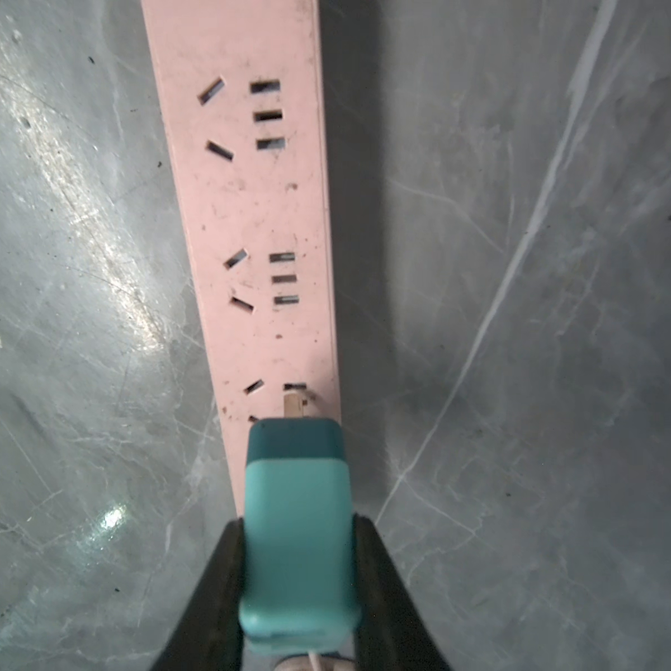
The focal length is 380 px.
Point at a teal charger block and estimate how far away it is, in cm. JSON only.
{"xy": [298, 597], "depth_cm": 6.6}
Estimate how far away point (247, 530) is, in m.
0.07
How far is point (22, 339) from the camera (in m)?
0.16
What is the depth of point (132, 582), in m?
0.22
